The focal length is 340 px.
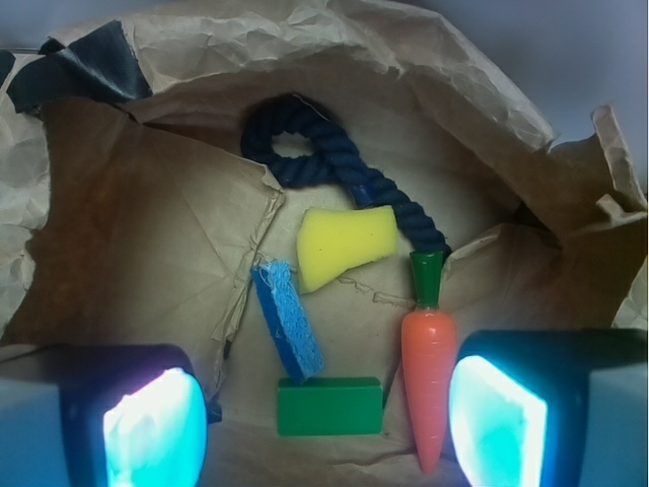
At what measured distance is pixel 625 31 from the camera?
0.689 feet

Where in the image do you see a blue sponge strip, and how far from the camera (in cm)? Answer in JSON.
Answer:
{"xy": [288, 320], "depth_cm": 17.5}

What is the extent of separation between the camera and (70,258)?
0.598ft

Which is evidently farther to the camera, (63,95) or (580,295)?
(580,295)

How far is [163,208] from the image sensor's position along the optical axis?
7.80 inches

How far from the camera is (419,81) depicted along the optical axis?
4.79 inches

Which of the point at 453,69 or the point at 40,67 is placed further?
the point at 453,69

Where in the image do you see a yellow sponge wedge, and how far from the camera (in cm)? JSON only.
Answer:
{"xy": [343, 246], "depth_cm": 17.4}

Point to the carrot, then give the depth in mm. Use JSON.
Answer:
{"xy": [428, 381], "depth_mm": 173}

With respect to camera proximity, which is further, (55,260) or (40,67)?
(55,260)

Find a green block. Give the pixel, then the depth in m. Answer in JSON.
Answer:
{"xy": [331, 407], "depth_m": 0.189}

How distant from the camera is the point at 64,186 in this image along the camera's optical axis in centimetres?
15.2

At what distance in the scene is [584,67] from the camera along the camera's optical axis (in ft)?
0.68

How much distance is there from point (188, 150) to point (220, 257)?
0.07 meters

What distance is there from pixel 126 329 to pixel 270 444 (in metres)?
0.11

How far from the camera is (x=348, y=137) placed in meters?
0.17

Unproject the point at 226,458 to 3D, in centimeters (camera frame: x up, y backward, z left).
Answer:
(-12.8, -19.8, 5.0)

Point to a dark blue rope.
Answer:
[325, 162]

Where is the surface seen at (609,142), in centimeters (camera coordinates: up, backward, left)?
(3.1, -8.8, -8.7)

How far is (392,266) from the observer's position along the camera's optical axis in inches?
8.03

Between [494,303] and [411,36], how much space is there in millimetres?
161
